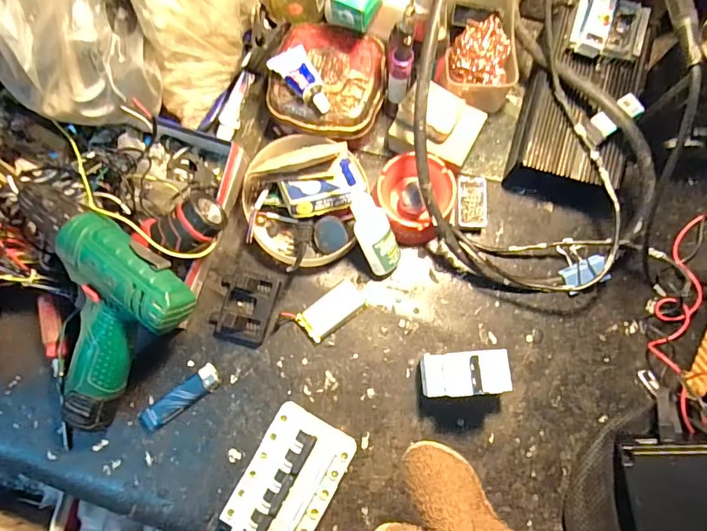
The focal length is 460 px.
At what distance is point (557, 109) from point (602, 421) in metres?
0.312

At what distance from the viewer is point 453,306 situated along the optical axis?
0.480 metres

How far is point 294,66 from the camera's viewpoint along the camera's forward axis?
0.459 metres

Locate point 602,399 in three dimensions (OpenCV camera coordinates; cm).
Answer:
(24.9, 13.4, 45.9)

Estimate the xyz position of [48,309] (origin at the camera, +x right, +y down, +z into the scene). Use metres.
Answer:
(-0.301, 0.043, 0.453)

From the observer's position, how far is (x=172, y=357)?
0.470 metres

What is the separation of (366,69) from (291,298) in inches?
9.78

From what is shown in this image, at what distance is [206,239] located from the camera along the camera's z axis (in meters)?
0.412

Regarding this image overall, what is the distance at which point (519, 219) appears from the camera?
498 mm

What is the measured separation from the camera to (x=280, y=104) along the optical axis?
18.49 inches

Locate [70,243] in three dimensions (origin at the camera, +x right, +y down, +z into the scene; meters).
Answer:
(-0.238, -0.018, 0.387)

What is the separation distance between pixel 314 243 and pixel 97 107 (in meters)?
0.240

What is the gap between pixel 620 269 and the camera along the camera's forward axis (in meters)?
0.484

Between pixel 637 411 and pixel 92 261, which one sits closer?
pixel 92 261

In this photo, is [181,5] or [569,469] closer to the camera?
[181,5]

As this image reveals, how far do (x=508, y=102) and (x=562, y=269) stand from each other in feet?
0.653

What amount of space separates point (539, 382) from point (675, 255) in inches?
7.65

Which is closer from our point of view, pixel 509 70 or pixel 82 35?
pixel 82 35

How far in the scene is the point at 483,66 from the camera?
469 mm

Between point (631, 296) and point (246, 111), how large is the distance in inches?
18.37

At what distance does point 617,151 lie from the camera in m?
0.447
